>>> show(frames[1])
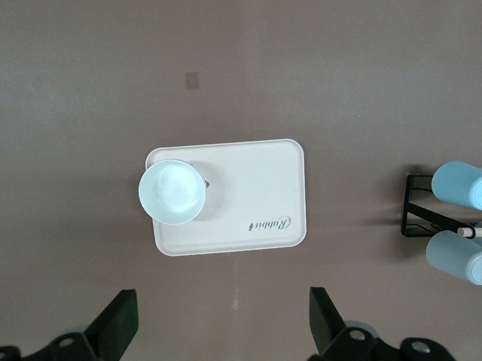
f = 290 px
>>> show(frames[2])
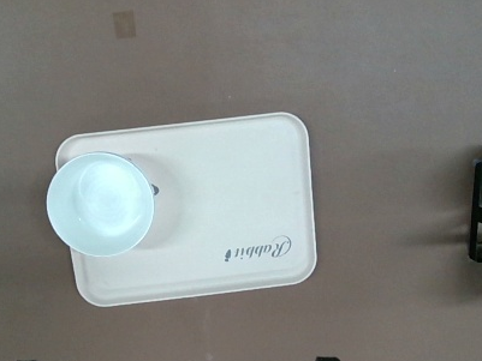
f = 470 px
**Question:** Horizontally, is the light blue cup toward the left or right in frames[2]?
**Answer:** left

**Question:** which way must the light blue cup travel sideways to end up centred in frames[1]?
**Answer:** left

